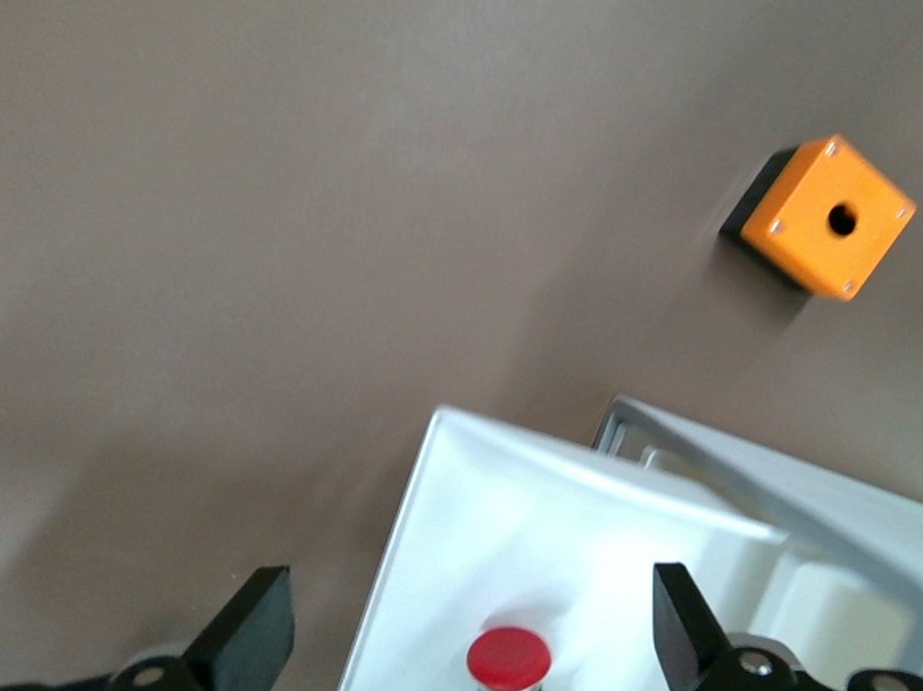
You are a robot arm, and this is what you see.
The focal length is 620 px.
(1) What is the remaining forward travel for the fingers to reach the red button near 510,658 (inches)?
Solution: 3.7
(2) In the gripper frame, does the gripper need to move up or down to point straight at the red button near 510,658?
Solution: down
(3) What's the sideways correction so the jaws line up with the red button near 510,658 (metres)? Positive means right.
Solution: 0.011
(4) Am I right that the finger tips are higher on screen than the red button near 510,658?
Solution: yes
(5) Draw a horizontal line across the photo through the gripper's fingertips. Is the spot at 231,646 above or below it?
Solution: below
